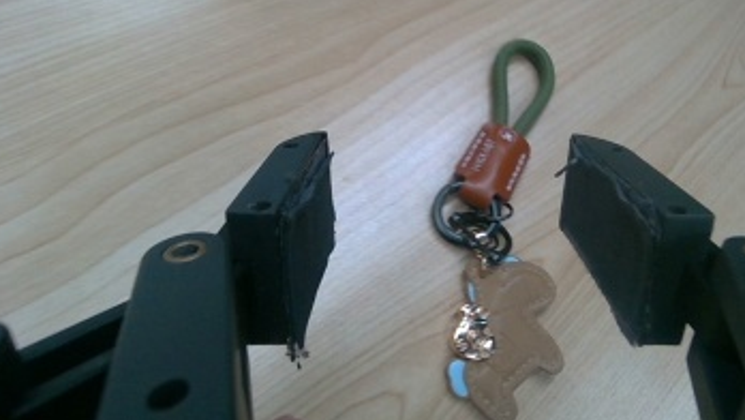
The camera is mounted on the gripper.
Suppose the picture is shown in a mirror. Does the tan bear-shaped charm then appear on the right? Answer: no
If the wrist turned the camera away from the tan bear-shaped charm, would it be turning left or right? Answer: left
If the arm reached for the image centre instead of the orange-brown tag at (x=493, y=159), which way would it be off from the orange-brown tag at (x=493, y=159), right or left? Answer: left
